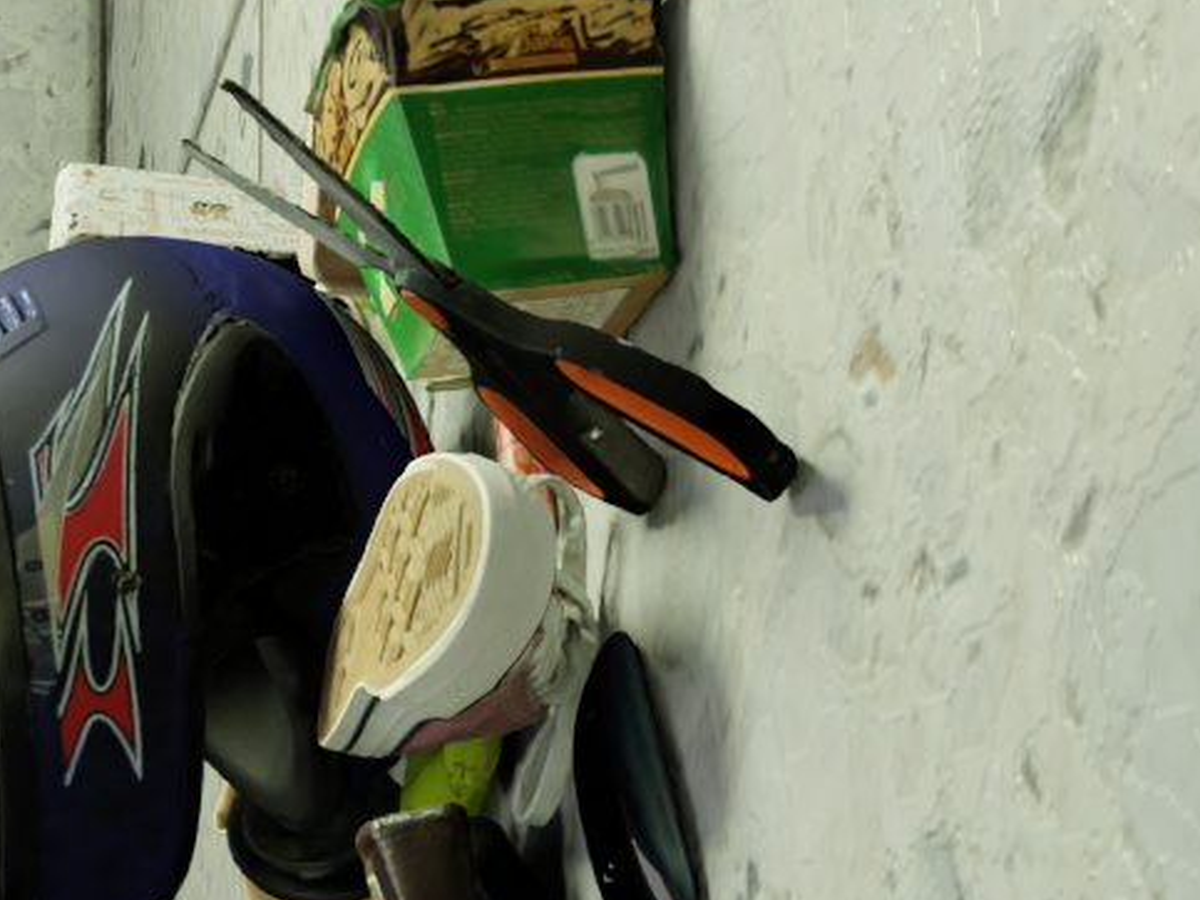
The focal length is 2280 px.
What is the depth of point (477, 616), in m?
0.783
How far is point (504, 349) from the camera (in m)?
0.689
